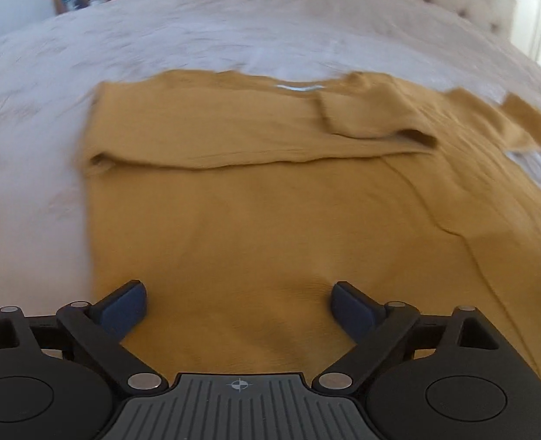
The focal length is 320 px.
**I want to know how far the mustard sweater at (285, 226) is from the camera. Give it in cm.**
16.1 centimeters

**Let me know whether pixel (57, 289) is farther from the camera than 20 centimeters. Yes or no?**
no

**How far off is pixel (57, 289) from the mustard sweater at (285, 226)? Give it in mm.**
113 millimeters

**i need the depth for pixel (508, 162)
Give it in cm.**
26.2 centimeters

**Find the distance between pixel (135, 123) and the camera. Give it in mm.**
217 millimeters

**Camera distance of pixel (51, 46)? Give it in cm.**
39.1 centimeters

